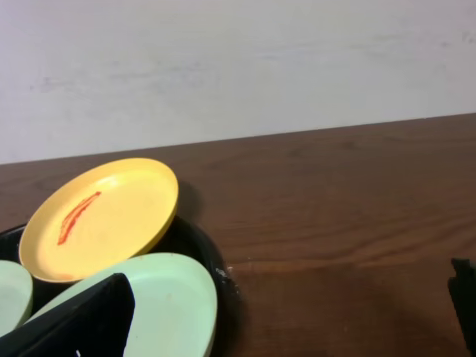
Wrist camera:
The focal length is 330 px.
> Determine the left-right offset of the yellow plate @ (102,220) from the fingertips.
For the fingers to line up with the yellow plate, the hand should shift 22.2cm to the left.
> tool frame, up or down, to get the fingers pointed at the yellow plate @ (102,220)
For pointing at the yellow plate @ (102,220), the required vertical shift in the gripper's frame is down.
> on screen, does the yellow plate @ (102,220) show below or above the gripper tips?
The yellow plate @ (102,220) appears above the gripper tips in the image.
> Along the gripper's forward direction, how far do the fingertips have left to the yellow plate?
Only counting the approach direction, the yellow plate is forward of the fingertip plane by 26.2cm.
